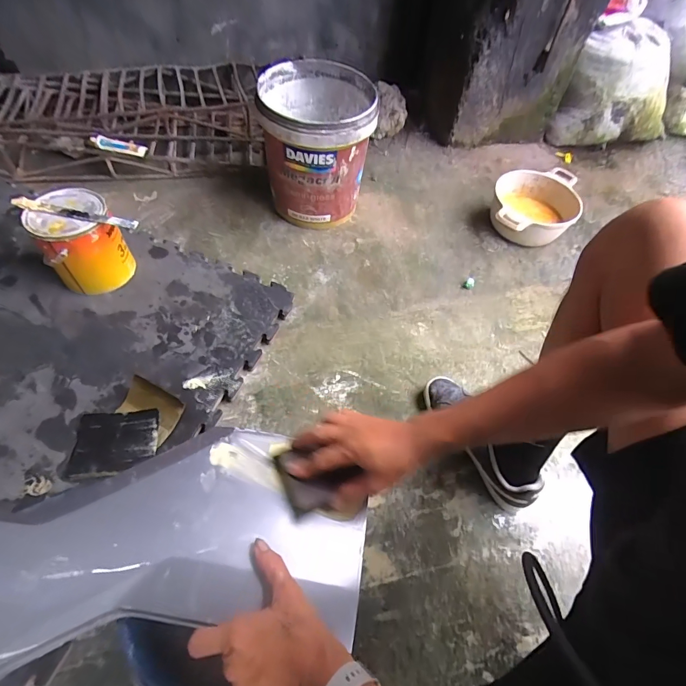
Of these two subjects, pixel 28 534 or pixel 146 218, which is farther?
pixel 146 218

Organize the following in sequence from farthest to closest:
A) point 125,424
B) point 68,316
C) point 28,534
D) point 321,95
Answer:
point 321,95 > point 68,316 > point 125,424 > point 28,534

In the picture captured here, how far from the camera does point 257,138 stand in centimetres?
131.5

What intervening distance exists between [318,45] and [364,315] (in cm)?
111.1

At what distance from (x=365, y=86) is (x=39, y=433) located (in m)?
1.081

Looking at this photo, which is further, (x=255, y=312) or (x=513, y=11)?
(x=513, y=11)

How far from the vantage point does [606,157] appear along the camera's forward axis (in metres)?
1.501

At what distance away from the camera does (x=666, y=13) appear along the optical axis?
55.95 inches

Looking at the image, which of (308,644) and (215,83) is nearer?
(308,644)

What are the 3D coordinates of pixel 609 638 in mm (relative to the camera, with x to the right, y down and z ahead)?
(229, 253, 330)

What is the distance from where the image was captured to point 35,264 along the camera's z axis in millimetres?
928

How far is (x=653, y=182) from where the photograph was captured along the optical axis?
1.471 m

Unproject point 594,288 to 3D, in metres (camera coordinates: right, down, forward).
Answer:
(0.334, -0.073, 0.509)

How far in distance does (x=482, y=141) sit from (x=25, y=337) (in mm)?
1561

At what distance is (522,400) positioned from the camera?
0.398m

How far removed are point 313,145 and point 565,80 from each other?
3.469 ft

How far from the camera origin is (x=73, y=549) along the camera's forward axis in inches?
15.70

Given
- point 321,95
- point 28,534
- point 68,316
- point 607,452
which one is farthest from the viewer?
point 321,95

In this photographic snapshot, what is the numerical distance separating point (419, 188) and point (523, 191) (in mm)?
323

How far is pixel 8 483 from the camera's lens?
2.145ft

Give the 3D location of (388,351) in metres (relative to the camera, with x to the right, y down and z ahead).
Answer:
(0.108, 0.021, 0.904)

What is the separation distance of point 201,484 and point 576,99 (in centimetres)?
175.1

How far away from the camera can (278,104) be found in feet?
3.408
